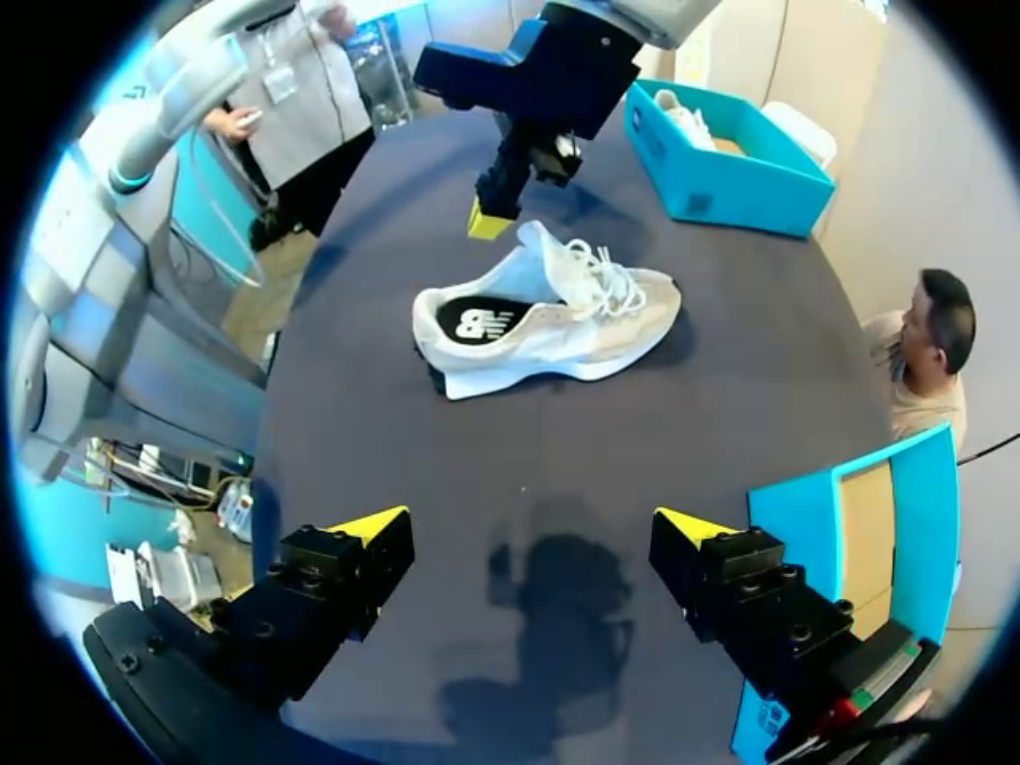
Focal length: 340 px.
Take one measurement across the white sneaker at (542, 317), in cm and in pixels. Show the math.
True span: about 21.8 cm
Endpoints: (444, 383), (619, 266)
Apparent span = sqrt((619 - 444)^2 + (383 - 266)^2) = 211 px
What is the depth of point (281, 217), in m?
1.661
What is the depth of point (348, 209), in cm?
54.2
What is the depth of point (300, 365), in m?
0.410
